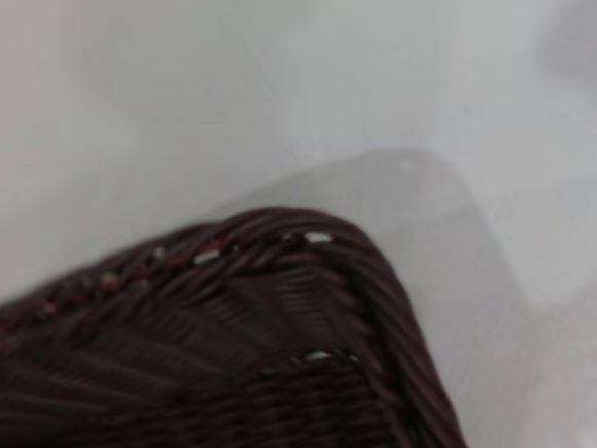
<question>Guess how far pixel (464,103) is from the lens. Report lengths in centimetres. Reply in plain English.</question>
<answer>The camera is 28cm from pixel (464,103).</answer>
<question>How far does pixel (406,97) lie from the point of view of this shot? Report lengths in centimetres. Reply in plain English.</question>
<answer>About 28cm.</answer>
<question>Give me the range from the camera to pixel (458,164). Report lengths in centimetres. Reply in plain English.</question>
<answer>Somewhere near 28cm.</answer>
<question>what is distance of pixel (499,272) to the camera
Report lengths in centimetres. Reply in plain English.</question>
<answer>28cm.</answer>
